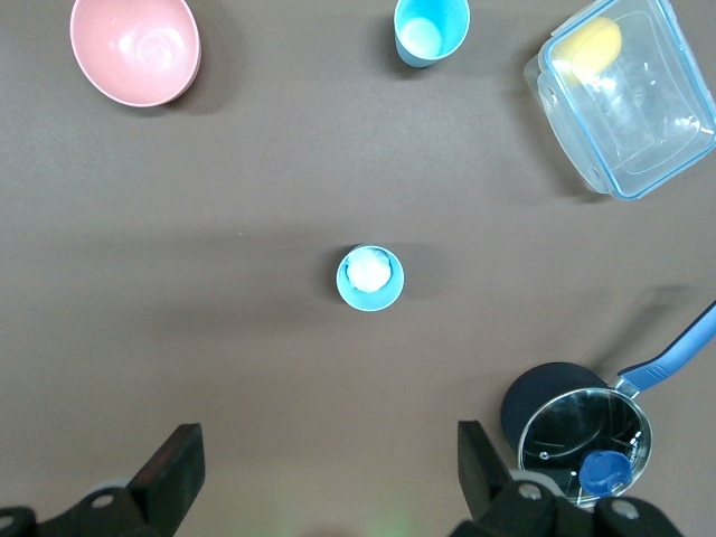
From where the picture was taken, the spot at pixel column 317, row 290 is about 57.2 cm away.
The depth at the spot at pixel column 695, row 41 is 50.8 cm.
The vector from the spot at pixel column 317, row 290 to the spot at pixel column 73, row 257 has a length of 31.8 cm.
Comparing how far the spot at pixel column 324, row 200 and the spot at pixel column 699, row 471 are from the camera, the farther is the spot at pixel column 699, row 471.
The spot at pixel column 73, row 257 sits 55.6 cm from the camera.
The image puts the spot at pixel column 151, row 59 at a depth of 49.2 cm.
The distance between the lens and the spot at pixel column 575, row 251 is 56.3 cm.
